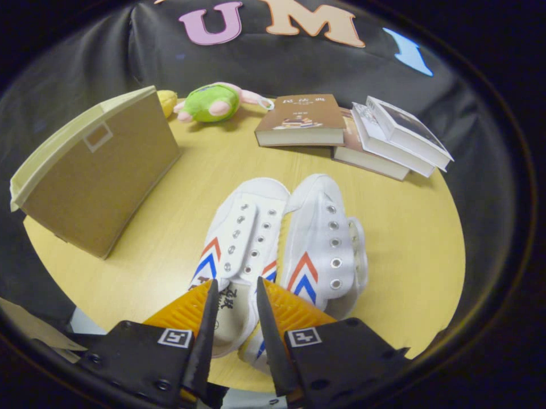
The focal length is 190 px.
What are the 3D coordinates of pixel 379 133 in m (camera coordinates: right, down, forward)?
(0.210, -0.156, 0.292)

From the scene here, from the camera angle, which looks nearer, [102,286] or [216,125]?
[102,286]

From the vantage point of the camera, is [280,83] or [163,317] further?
[280,83]

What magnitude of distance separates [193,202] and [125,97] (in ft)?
0.832

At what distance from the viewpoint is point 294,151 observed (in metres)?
0.338

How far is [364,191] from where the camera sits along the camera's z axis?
0.296 m

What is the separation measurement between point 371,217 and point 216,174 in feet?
0.878

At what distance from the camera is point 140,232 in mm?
224

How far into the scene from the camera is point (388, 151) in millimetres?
278

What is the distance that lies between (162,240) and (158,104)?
0.245 m

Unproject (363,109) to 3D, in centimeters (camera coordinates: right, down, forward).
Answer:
(25.2, -28.6, 38.9)

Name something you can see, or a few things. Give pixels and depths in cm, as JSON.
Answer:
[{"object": "round wooden table", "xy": [170, 238], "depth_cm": 22.6}, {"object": "brown storage box", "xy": [102, 170], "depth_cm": 15.5}]

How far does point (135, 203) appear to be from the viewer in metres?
0.240

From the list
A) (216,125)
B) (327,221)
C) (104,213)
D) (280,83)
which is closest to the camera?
(327,221)

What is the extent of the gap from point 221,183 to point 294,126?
0.559 feet

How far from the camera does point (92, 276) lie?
0.161 metres

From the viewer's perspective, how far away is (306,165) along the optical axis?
319 mm

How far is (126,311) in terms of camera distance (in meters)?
0.147
